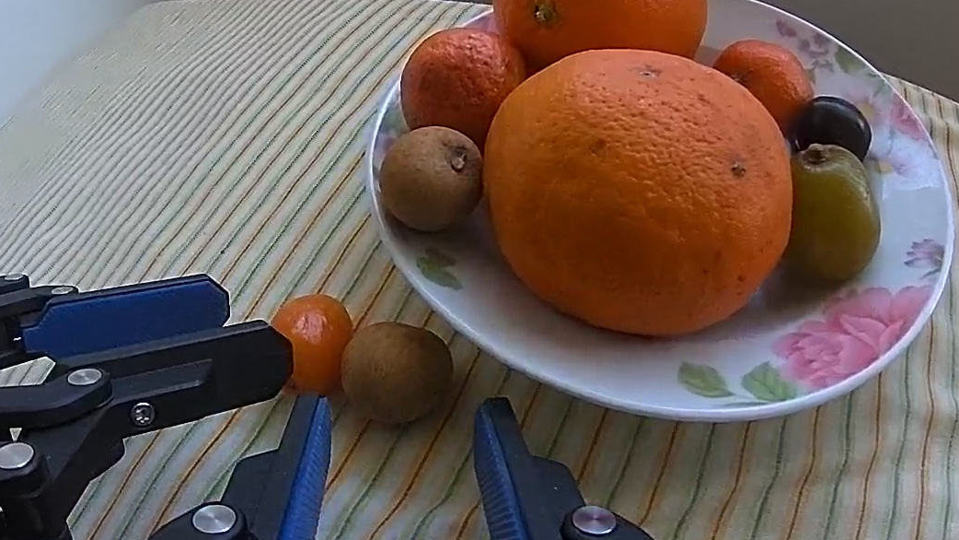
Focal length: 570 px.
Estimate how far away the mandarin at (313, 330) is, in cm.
15.4
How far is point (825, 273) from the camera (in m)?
0.109
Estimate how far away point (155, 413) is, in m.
0.103
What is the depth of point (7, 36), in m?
0.341
